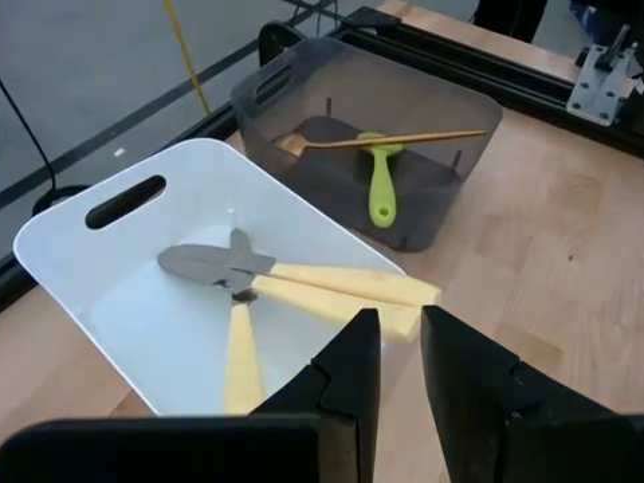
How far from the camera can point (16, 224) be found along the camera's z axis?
4.650ft

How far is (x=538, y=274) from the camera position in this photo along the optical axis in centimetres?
34.1

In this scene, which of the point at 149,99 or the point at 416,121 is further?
the point at 149,99

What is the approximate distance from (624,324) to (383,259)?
0.709ft

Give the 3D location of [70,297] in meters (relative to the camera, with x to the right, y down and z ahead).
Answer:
(-0.153, 0.034, 0.277)

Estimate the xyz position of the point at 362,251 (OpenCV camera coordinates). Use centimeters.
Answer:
(2.4, 0.6, 25.2)

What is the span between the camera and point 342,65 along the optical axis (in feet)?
1.37

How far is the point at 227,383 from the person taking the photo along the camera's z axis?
200 mm

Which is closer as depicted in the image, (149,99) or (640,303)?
(640,303)

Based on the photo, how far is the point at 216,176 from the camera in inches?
12.59

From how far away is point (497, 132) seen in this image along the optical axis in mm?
460

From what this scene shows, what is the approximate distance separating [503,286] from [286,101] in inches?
10.20

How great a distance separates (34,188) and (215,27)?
128.7 cm

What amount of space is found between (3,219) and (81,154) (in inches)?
13.56

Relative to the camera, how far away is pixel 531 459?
1.95 inches

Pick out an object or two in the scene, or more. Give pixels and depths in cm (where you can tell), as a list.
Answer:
- green spatula [381, 188]: 30.2 cm
- gold ladle [380, 138]

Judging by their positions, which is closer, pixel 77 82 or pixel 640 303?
pixel 640 303

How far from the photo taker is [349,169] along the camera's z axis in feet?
1.33
